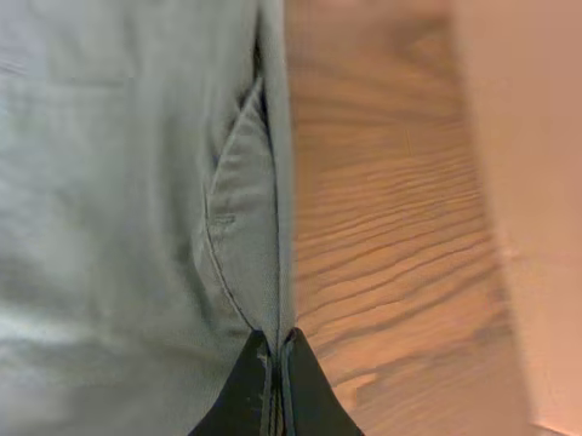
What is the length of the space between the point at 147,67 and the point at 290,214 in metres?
0.124

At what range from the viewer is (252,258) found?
23.9cm

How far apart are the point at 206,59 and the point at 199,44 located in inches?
0.41

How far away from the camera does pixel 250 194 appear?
0.242 m

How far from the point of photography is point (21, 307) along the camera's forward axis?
18.5cm

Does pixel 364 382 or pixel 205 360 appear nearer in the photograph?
pixel 205 360

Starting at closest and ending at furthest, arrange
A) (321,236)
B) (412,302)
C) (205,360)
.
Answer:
(205,360)
(321,236)
(412,302)

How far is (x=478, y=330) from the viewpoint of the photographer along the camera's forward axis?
0.331 m

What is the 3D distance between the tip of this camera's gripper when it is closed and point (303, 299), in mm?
165

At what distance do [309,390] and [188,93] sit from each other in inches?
8.06

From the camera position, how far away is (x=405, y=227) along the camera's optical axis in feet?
1.002

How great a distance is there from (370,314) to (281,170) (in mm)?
120

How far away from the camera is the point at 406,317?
0.297m

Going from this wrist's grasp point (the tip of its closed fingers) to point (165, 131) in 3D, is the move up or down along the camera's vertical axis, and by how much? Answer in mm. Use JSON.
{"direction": "up", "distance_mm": 84}

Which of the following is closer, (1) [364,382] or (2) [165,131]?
(2) [165,131]

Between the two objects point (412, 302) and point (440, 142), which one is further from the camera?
point (440, 142)

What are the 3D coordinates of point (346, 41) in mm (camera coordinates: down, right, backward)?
(-133, 41, -296)

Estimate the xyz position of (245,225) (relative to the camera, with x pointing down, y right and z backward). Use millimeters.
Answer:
(5, -28, -238)

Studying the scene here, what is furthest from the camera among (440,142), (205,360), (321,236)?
(440,142)

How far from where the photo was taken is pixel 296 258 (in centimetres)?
25.9

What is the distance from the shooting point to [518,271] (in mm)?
346

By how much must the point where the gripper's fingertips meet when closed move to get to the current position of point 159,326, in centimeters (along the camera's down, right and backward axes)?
(2.4, -6.7, -11.6)

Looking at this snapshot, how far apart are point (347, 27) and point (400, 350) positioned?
24.5cm

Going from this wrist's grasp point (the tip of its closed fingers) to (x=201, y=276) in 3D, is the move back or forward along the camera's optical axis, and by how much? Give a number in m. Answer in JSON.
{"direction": "forward", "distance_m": 0.124}

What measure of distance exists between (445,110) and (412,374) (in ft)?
0.710

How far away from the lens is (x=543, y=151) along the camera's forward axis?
31.4 cm

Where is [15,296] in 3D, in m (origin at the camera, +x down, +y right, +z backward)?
(0.038, -0.134, -0.184)
